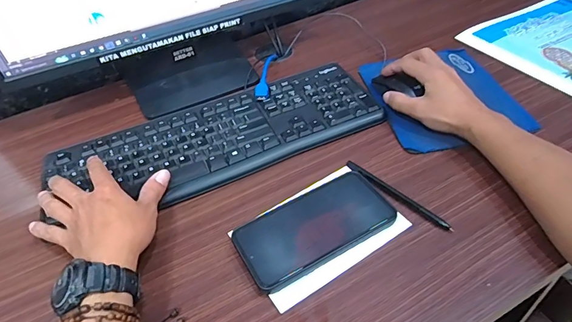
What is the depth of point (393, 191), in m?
0.425
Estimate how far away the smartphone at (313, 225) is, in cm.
40.6
